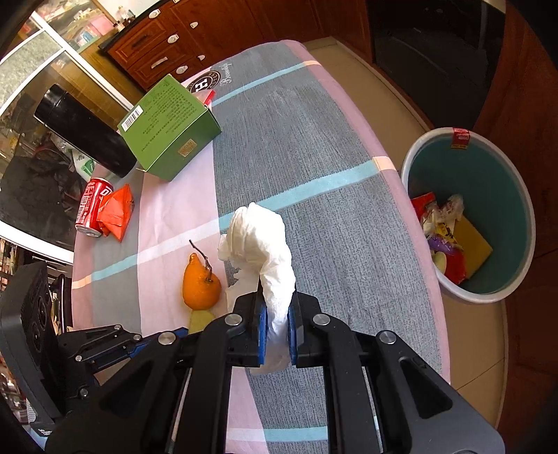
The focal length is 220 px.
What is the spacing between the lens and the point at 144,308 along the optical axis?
0.20 meters

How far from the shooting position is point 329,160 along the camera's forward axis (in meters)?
0.19

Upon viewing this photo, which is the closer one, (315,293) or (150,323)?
(315,293)

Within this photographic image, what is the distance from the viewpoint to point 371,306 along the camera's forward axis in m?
0.14

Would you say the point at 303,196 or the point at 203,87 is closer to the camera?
the point at 303,196

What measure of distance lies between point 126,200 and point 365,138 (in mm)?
310

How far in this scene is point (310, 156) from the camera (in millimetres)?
196

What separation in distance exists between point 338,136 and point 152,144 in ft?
0.64

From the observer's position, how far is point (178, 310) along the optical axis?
189 mm

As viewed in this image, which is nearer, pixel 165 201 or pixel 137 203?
pixel 165 201

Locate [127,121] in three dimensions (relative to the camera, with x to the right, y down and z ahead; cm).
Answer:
(-18.5, -13.0, 19.7)

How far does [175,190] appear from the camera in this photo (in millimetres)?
245

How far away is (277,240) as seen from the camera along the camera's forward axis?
0.10 metres

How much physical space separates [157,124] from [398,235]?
0.857 ft

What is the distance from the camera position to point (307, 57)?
10.34 inches

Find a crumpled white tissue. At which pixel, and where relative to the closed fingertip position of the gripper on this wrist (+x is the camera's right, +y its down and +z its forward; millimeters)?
[262,244], offset (-7, -28, -35)

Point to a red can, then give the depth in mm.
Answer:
(92,206), 262 mm

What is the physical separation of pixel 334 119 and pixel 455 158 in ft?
0.73

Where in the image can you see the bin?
(488,297)

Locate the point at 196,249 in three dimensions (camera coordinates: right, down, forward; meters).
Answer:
(-0.080, 0.024, 0.204)
